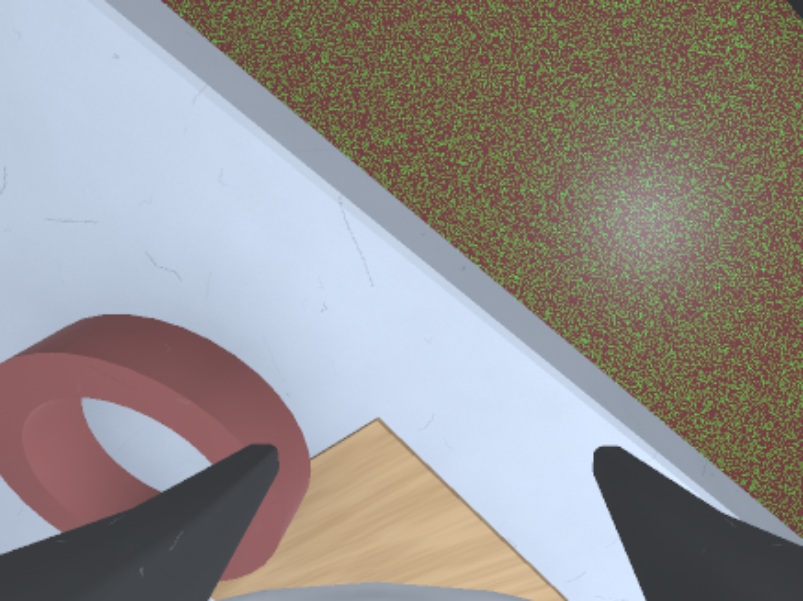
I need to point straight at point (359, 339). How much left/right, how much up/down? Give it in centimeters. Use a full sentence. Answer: You point straight at point (359, 339) after moving 2.7 centimeters to the left and 0.9 centimeters up.
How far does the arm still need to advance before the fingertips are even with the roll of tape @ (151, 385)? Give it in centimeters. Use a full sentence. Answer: The approach depth from the fingertips to the roll of tape @ (151, 385) is about 4.5 centimeters.
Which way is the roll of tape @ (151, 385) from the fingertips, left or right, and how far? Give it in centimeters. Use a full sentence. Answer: With respect to the gripper tips, the lateral displacement of the roll of tape @ (151, 385) is 8.4 centimeters to the left.
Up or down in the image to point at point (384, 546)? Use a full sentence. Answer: Judging by the wrist camera, the tool tip reaches alignment with point (384, 546) by moving down.
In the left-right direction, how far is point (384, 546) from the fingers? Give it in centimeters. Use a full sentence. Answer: The lateral offset of point (384, 546) from the gripper fingertips is 2.6 centimeters to the left.
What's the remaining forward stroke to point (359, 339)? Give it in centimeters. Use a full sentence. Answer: The forward offset of point (359, 339) from the gripper's fingertips along the approach axis is 6.0 centimeters.
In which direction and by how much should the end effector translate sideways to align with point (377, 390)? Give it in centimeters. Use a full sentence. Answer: Laterally, point (377, 390) lies away from the gripper tips by 2.3 centimeters to the left.
